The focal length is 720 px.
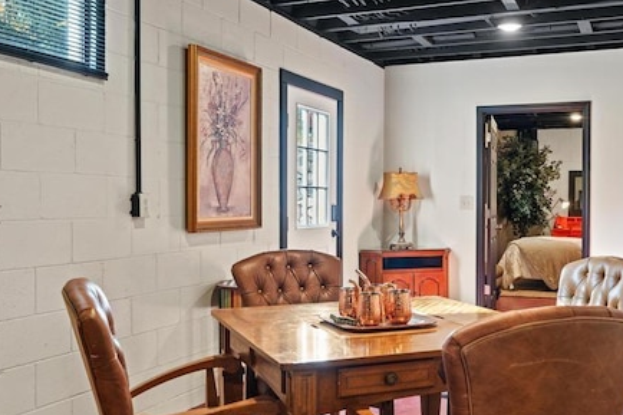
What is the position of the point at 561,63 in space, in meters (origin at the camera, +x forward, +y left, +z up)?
(6.49, -2.29, 1.31)

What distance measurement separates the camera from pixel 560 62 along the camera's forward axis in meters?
6.49

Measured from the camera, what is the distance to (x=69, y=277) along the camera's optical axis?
10.9 ft

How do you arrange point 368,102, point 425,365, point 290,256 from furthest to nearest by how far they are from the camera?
point 368,102 → point 290,256 → point 425,365

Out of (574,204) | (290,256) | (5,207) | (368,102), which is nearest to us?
(5,207)

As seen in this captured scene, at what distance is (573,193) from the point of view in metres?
11.9

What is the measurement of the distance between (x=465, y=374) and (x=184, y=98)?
2878 millimetres

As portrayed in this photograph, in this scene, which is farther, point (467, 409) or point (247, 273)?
point (247, 273)

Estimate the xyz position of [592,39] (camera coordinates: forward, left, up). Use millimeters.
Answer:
(6074, -2405, 1441)

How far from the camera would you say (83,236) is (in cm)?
339

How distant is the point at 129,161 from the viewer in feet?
12.1

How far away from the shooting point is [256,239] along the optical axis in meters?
4.86

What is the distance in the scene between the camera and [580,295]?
121 inches

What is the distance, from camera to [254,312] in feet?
9.96

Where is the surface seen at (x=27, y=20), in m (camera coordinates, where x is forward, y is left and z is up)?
(3.12, 1.18, 0.78)

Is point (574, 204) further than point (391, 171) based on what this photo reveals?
Yes

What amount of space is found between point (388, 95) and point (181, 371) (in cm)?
509

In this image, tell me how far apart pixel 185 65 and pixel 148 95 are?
0.37m

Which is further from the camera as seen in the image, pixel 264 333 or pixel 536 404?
pixel 264 333

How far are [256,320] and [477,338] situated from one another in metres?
1.37

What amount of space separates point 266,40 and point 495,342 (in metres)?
3.76

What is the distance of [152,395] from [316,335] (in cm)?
174

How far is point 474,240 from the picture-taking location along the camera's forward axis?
6830 millimetres
